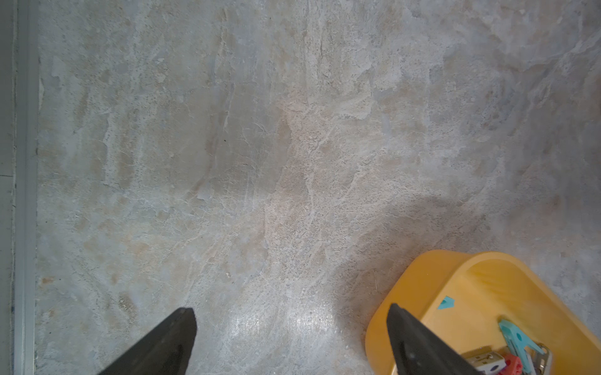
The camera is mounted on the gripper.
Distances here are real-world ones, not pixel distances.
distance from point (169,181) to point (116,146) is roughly 5.4 centimeters
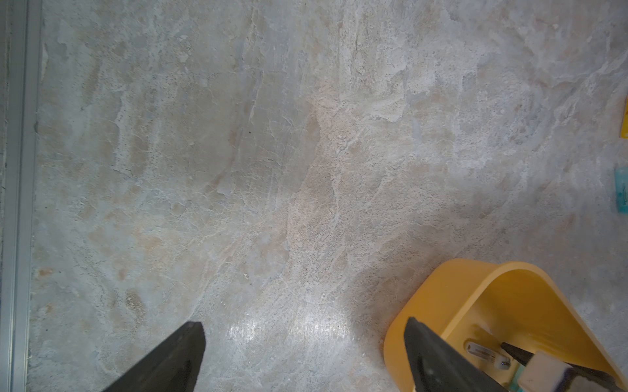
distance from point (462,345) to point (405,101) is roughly 25.6 centimeters
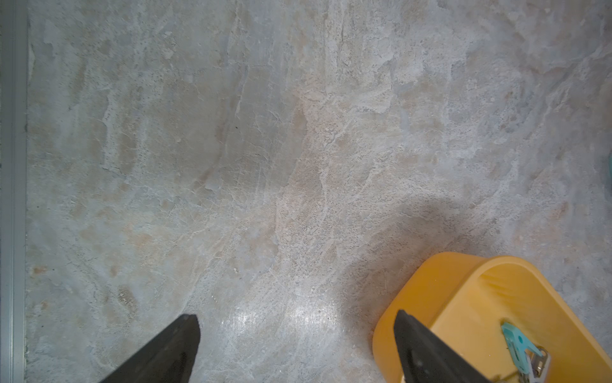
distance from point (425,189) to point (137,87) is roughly 28.4 centimeters
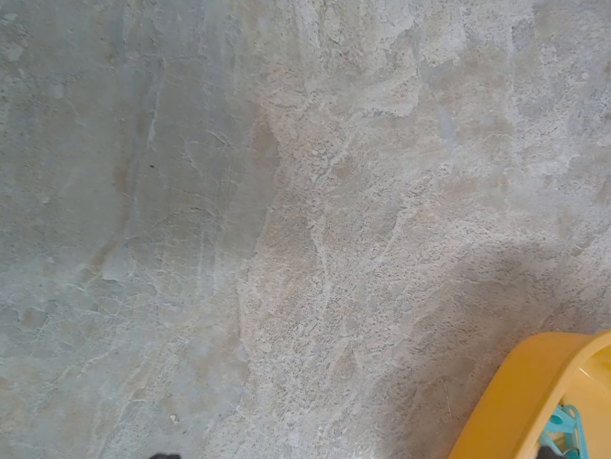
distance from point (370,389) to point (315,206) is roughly 10.2 centimeters
